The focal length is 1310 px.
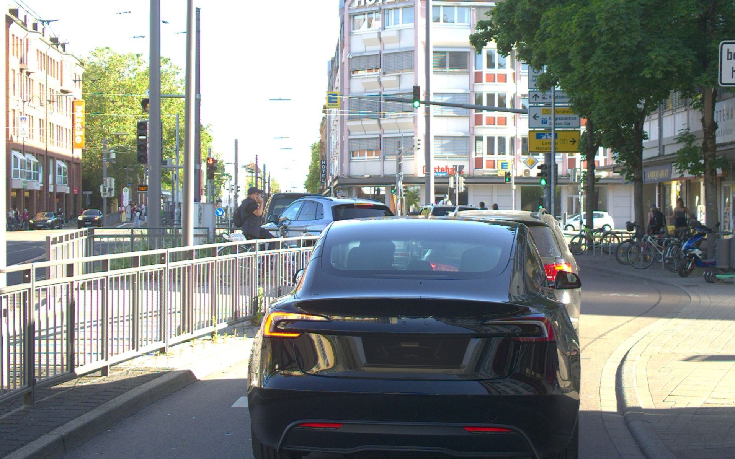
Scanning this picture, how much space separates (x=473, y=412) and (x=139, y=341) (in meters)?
4.98

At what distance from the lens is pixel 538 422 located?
658 cm

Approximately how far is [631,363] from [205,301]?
4.16m

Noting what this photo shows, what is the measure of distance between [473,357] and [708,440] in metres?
2.65

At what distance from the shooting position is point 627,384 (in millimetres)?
11302

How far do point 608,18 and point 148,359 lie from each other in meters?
19.0

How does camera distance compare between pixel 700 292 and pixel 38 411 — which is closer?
pixel 38 411

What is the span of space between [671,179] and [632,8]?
18.8 metres

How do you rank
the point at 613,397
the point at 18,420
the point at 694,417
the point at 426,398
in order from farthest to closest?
the point at 613,397 > the point at 694,417 > the point at 18,420 > the point at 426,398

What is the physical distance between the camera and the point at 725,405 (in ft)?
33.1

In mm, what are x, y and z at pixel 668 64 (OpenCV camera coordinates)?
(6352, -3336, 27451)

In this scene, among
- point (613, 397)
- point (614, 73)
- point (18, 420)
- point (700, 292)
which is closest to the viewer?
point (18, 420)

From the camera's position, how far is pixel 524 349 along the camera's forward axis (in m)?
6.66

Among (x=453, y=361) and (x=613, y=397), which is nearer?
(x=453, y=361)

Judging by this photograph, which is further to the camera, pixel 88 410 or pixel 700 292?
pixel 700 292

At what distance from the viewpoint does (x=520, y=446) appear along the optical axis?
6588mm

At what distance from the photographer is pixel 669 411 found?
9.83 metres

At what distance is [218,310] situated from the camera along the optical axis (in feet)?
42.3

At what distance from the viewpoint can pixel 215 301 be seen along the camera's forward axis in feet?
42.4

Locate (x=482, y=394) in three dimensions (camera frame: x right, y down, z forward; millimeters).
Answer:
(595, 855, 6669)

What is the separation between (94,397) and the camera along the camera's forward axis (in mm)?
9534

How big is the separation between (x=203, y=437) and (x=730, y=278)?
20.1 meters

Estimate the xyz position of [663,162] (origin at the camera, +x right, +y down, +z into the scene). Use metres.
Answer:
(10.40, -2.16, 45.74)
